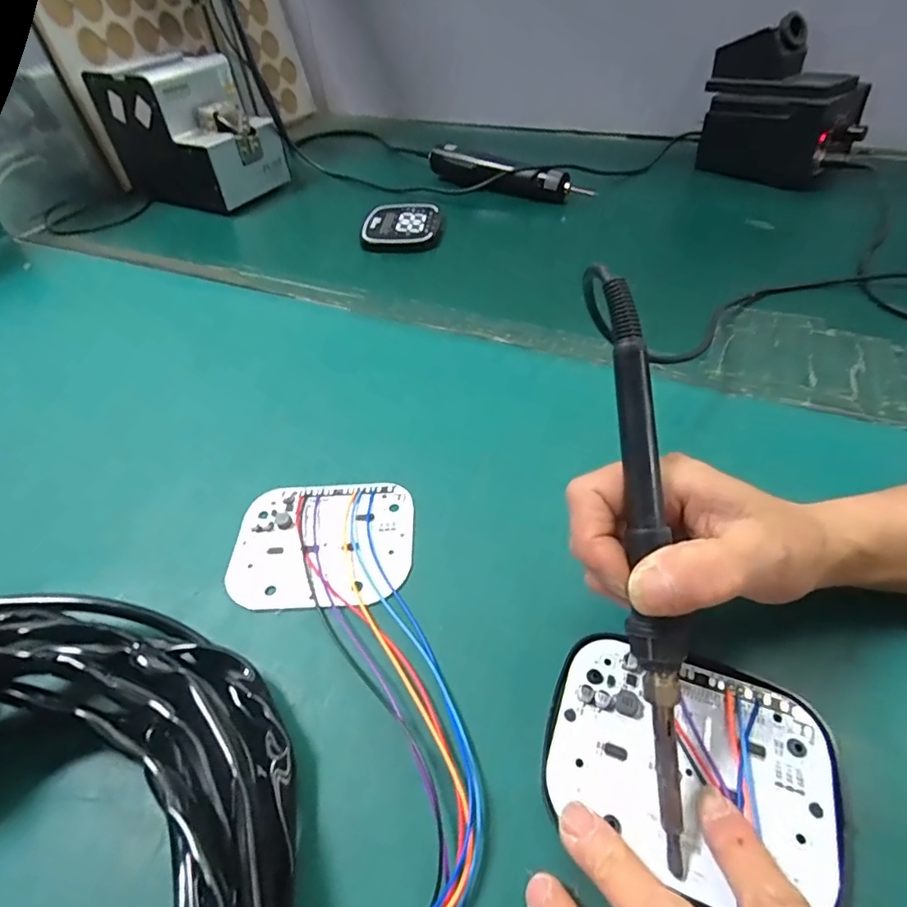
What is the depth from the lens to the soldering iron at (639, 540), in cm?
19.2
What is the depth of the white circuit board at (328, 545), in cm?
29.9
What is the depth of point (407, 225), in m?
0.583
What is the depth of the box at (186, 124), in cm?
67.0
